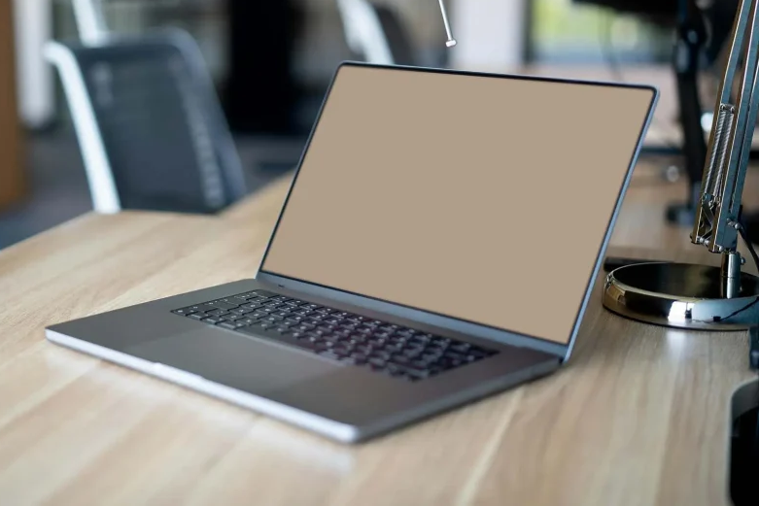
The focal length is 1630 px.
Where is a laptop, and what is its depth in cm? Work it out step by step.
Location: (404, 252)
Edges: (171, 381), (653, 107)
Span in the image = sqrt((653 - 171)^2 + (381 - 107)^2) = 554 px
Real span ≈ 46.7 cm
Depth = focal length * real span / span in the image = 1630 * 46.7 / 554 = 137.4 cm
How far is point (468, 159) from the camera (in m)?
1.426
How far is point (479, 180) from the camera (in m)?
1.413
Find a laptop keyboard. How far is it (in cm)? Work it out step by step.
Location: (339, 335)
Edges: (172, 311), (495, 353)
Span in the image = sqrt((495 - 172)^2 + (353 - 311)^2) = 326 px
Real span ≈ 26.6 cm
Depth = focal length * real span / span in the image = 1630 * 26.6 / 326 = 133.0 cm
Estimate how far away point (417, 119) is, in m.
1.473
